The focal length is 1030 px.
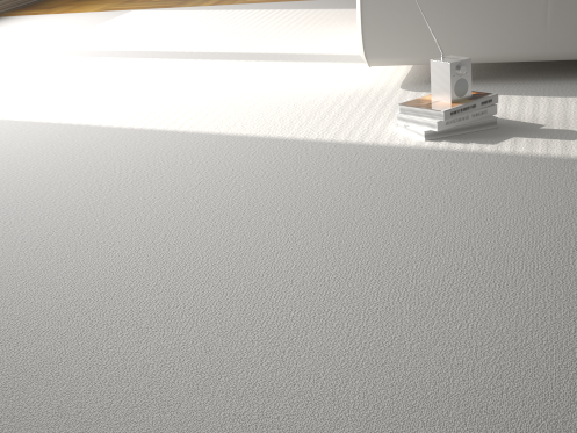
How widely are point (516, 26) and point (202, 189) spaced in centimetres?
149

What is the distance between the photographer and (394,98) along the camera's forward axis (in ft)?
12.5

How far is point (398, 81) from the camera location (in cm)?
406

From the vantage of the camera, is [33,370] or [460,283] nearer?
[33,370]

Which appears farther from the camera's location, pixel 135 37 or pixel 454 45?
pixel 135 37

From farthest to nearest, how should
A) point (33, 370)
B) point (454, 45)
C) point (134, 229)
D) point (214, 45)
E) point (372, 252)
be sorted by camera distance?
point (214, 45) > point (454, 45) > point (134, 229) > point (372, 252) > point (33, 370)

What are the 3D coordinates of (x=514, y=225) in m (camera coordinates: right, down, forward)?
(0.53, 0.02, 2.46)

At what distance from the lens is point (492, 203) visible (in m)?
2.62

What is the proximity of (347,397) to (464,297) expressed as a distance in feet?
1.50

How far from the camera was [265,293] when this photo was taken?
2.19 meters

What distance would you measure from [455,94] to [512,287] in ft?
4.07

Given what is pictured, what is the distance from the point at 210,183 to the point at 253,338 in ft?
3.44

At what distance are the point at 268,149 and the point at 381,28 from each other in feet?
2.89

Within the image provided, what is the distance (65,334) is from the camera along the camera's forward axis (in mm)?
2060

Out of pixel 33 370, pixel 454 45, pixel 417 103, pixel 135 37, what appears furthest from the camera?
pixel 135 37

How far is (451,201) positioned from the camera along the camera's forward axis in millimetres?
2658

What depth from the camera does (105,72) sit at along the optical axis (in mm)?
4768

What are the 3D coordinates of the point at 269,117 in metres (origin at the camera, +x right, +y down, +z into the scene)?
(-0.07, -0.35, 3.67)

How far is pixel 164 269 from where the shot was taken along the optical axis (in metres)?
2.36

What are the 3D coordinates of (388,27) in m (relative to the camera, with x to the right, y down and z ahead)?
(0.37, -0.71, 3.87)

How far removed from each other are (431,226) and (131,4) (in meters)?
5.12

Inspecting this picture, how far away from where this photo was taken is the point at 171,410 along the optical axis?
1.74 meters

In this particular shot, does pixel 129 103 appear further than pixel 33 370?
Yes
